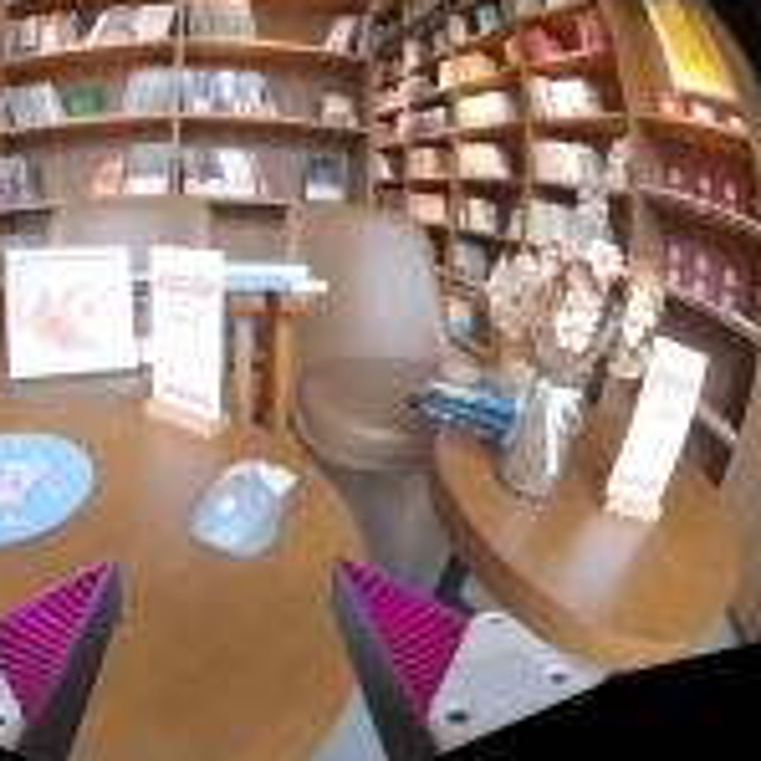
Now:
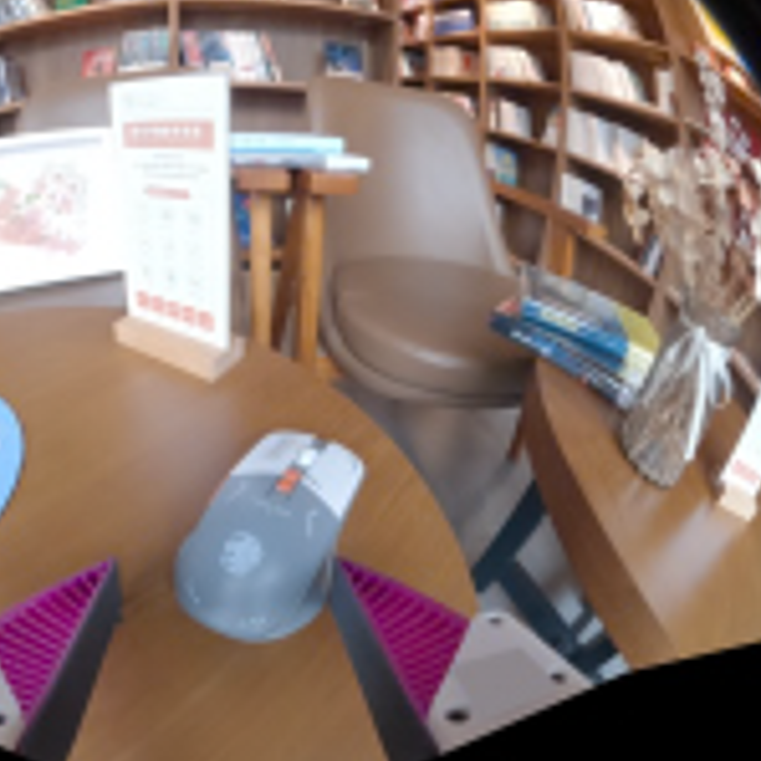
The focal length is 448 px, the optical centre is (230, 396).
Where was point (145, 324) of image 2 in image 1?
[164, 403]
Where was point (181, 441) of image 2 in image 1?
[191, 469]
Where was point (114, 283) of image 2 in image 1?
[133, 375]
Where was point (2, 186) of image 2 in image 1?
[39, 289]
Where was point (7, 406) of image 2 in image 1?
[78, 446]
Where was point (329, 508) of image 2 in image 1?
[272, 489]
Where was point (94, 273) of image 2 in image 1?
[113, 367]
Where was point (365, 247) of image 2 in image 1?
[330, 350]
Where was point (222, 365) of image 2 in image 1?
[215, 428]
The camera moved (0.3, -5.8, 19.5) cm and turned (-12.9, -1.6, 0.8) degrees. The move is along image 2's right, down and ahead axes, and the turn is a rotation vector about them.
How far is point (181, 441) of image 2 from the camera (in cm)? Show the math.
Match in image 1: (191, 469)
Lens distortion: small
Without the rotation = (191, 469) rotated by (12.9, 1.6, -0.8) degrees = (204, 368)
Parallax in y = 368 − 441 = -73 px
Pixels from centre = 368 − 396 = -28 px
Depth = (focal length × move down − pixels from centre × move ahead) ÷ parallax = (448 × (-5.8) − (-28) × 19.5) ÷ (-73) = (-2598.4 − (-546)) ÷ (-73) = -2052.4 ÷ (-73) = 28.1 cm
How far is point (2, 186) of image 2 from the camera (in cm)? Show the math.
Match in image 1: (39, 289)
Lens distortion: too large to triangulate
Depth ≈ 65.6 cm
